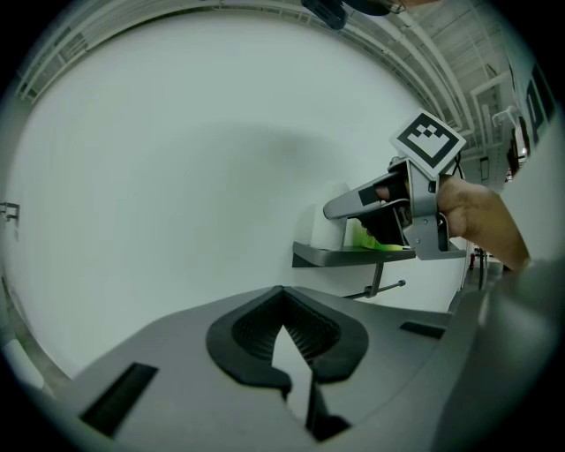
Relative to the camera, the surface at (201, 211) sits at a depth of 20.4cm.
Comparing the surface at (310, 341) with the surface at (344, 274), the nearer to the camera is the surface at (310, 341).
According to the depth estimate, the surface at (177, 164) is 19.1cm from the camera.
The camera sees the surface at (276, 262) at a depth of 23.7cm.
